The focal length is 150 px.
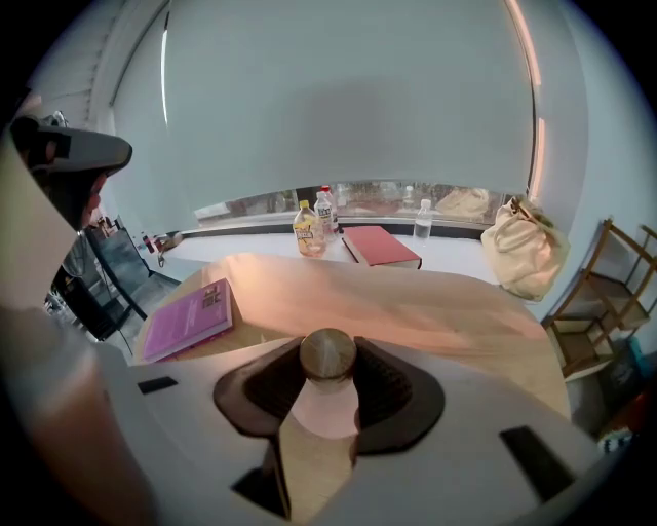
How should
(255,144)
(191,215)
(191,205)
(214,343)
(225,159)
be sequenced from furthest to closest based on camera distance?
(191,215), (191,205), (225,159), (255,144), (214,343)

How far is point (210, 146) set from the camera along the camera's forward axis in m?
0.514

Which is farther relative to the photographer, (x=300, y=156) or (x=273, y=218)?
(x=273, y=218)

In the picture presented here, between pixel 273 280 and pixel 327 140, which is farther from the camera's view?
pixel 327 140

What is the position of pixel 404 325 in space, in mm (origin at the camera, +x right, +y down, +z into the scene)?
(126, 109, 240)

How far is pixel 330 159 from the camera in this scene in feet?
1.541

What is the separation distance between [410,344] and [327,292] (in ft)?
0.617

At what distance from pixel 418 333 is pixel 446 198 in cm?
71.9

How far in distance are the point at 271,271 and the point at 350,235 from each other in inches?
11.89

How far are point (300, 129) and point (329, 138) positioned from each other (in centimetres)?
10.7

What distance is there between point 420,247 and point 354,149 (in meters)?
0.419

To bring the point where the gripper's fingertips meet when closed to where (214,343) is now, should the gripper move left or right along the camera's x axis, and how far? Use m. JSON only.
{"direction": "left", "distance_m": 0.221}

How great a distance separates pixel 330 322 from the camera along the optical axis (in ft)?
0.877

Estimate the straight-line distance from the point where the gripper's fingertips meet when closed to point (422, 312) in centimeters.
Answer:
23.1

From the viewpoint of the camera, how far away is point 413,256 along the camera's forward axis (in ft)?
1.387

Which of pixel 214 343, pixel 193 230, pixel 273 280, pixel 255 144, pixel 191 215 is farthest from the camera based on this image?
pixel 193 230

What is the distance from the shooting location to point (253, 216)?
0.952 m

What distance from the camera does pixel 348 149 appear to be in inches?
17.22

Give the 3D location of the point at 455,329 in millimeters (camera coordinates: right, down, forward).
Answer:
(212, 116, 211)

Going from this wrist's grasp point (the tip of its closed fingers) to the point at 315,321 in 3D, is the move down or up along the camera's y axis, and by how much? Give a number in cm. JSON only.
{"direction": "down", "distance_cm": 5.6}

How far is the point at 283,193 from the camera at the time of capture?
0.825 metres

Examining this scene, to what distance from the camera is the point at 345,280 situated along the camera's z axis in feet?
1.162

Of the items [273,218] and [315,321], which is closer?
[315,321]

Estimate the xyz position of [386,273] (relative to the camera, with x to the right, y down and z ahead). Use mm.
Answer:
(131, 29, 355)

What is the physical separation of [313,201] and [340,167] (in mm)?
187

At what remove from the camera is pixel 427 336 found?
0.214 meters

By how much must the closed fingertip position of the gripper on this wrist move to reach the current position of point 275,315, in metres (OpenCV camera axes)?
(-0.104, 0.056, 0.184)
